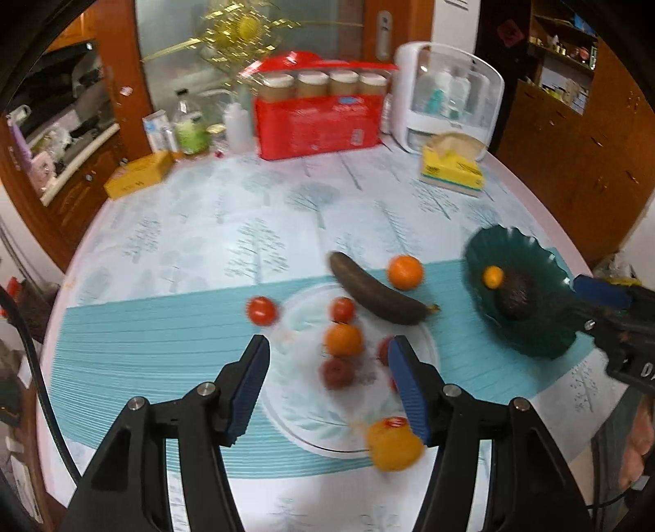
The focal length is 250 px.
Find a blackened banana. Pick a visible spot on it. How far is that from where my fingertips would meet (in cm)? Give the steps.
Where the fingertips would meet: at (325, 342), depth ≈ 13.1 cm
Blackened banana: at (378, 295), depth ≈ 27.2 cm
Ahead = object depth − fingertip depth = 27.2 − 13.1 = 14.1 cm
Right of the fingertips ≈ 5.8 cm
Down from the fingertips ≈ -1.5 cm
Total distance = √(ahead² + right² + down²) = √(14.1² + 5.8² + (-1.5)²) = 15.3 cm
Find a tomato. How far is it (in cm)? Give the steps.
Position in the image: (262, 310)
Opposite edges: (245, 312), (279, 312)
Size in the image = 279 − 245 = 34 px
Physical size ≈ 3.8 cm
Distance from the camera = focal length × physical size / size in the image = 250 × 3.8 / 34 = 27.9 cm
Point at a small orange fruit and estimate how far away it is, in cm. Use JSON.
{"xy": [492, 277], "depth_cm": 28.8}
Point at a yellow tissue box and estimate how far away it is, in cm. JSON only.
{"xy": [452, 167], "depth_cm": 41.7}
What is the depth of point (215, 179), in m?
0.47
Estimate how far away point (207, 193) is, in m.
0.44
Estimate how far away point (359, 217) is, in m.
0.39
